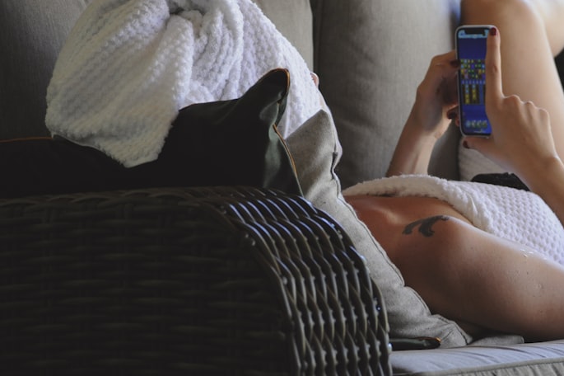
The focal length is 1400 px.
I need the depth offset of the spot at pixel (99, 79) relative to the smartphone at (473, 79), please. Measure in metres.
Approx. -0.36 m
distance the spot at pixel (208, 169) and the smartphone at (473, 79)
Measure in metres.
Approx. 0.52 m
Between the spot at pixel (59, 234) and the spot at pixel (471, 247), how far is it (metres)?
Approx. 0.45 m
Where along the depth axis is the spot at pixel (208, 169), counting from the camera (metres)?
Approx. 1.41 m
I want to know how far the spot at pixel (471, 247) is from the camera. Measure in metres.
Approx. 1.54 m
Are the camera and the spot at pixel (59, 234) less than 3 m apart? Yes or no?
Yes
